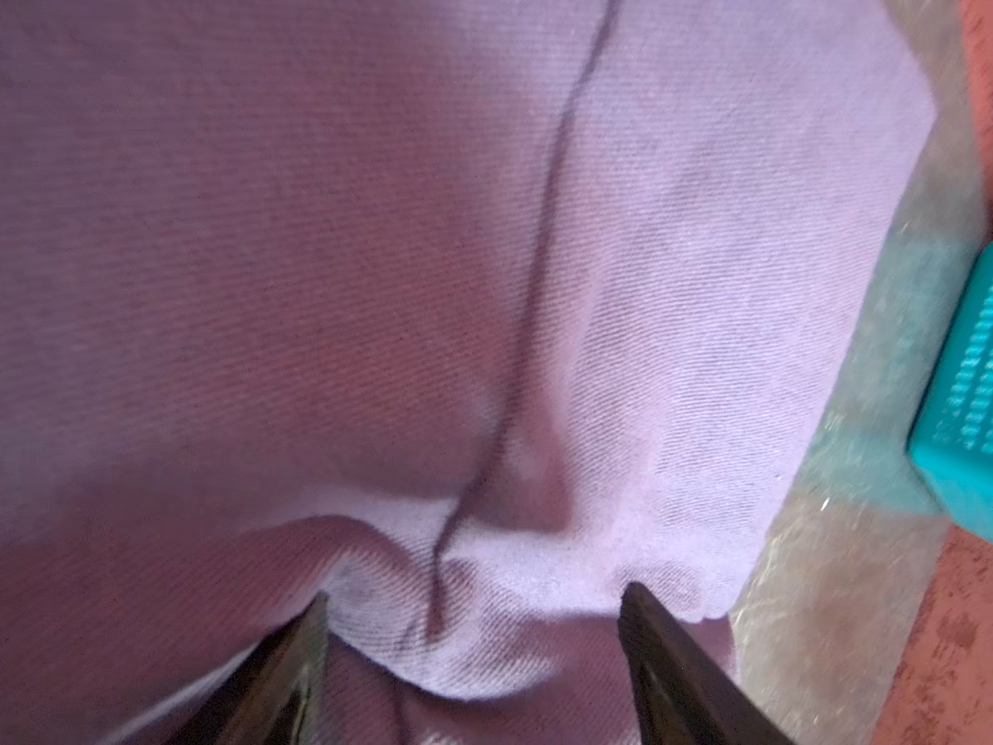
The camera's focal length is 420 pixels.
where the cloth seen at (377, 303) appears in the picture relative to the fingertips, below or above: Above.
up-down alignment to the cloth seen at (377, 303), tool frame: Up: 58 millimeters.
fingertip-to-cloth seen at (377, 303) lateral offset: Left: 22 millimeters.
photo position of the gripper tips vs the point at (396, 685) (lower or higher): Higher.
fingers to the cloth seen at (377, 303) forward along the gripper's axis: 27 millimeters.
